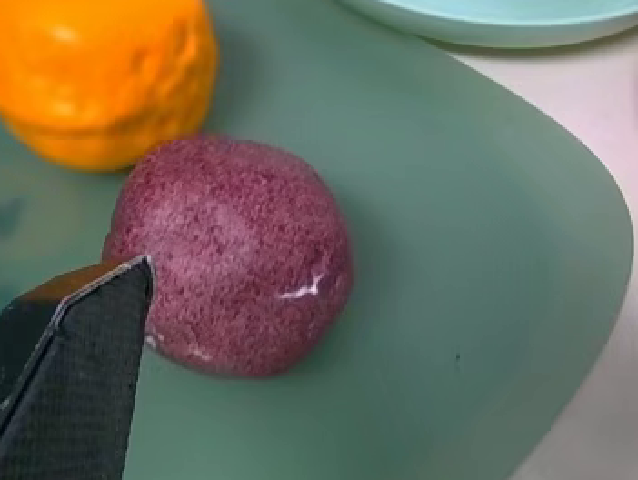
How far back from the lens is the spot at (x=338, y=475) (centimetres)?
17.9 cm

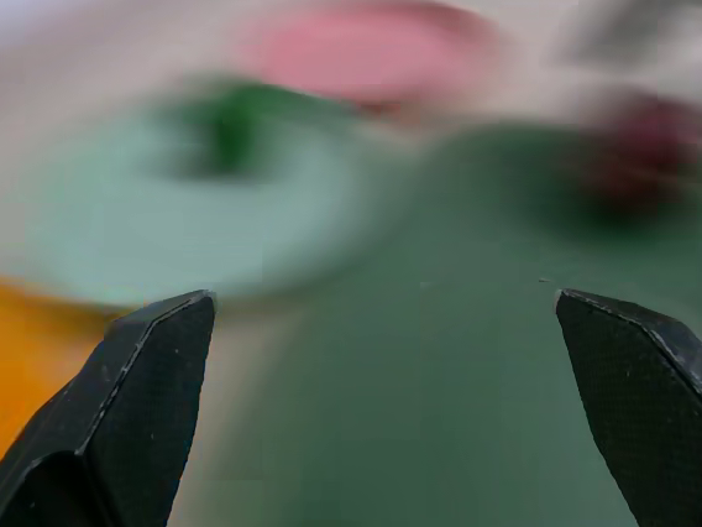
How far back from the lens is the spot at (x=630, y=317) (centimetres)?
7.8 cm

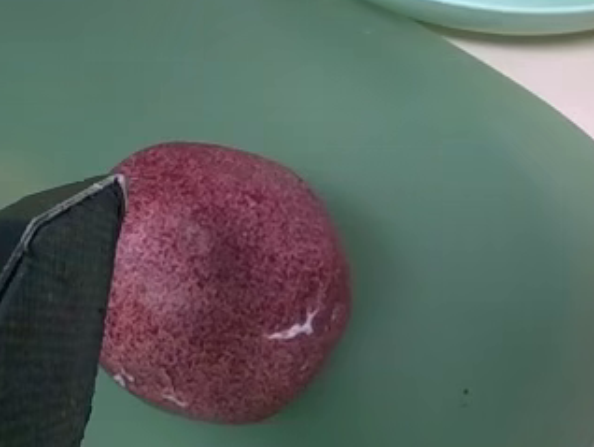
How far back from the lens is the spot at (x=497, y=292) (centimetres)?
19.9 cm

